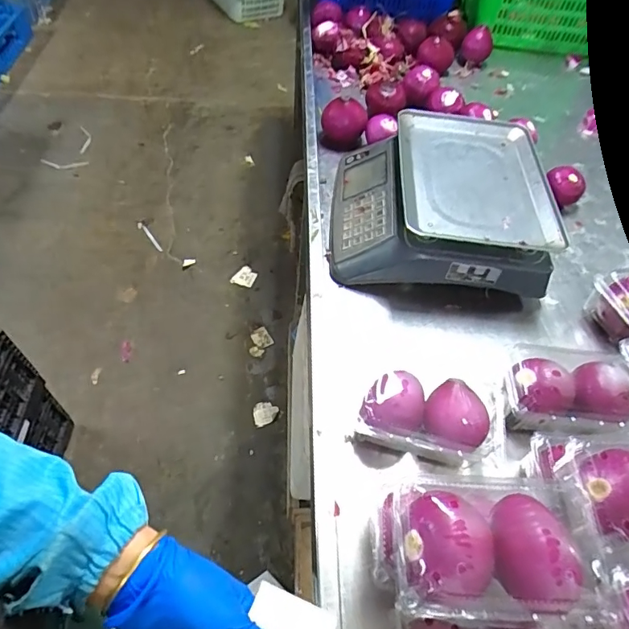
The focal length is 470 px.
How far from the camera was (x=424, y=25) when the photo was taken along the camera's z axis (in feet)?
3.512

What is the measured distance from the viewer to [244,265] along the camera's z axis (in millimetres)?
1758

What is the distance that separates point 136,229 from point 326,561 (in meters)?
1.699

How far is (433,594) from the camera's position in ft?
1.178

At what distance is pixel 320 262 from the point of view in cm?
73.3

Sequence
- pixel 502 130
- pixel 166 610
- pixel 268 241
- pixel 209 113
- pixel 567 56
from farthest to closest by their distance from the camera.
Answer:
pixel 209 113
pixel 268 241
pixel 567 56
pixel 502 130
pixel 166 610

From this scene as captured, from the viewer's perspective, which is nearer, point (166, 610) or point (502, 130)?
point (166, 610)

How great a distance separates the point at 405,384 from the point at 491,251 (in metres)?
0.255

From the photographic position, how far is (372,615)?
519 millimetres

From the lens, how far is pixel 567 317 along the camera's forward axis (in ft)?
2.370

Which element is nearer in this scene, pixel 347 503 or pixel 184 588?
pixel 184 588

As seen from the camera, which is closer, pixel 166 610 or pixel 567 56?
pixel 166 610

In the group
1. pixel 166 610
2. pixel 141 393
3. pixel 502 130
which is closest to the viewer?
pixel 166 610

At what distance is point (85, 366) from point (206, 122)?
4.386 ft

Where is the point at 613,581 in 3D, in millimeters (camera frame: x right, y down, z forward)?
(250, 223, 390)

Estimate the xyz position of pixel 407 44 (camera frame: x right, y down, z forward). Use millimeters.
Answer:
(216, -627, 1085)

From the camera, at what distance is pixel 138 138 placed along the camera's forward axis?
7.247ft

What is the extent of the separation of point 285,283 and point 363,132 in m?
0.868

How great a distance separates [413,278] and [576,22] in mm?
855

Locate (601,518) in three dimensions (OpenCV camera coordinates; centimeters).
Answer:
(25.8, 18.3, 41.9)

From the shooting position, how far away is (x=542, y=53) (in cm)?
115.4

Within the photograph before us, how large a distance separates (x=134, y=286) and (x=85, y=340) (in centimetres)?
27.0

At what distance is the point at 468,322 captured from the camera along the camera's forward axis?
0.712 meters
